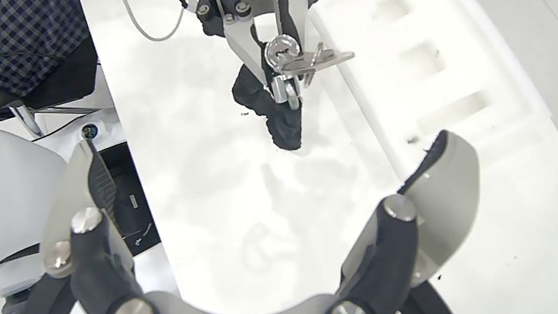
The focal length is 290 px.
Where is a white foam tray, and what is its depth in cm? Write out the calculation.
Position in the image: (433, 64)
Opposite edges: (357, 100), (493, 24)
Span in the image = sqrt((493 - 357)^2 + (100 - 24)^2) = 156 px
Actual span: about 22.3 cm
Depth = focal length * actual span / span in the image = 290 * 22.3 / 156 = 41.5 cm
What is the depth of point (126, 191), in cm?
80.5
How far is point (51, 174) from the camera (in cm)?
45.0
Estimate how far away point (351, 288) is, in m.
0.067
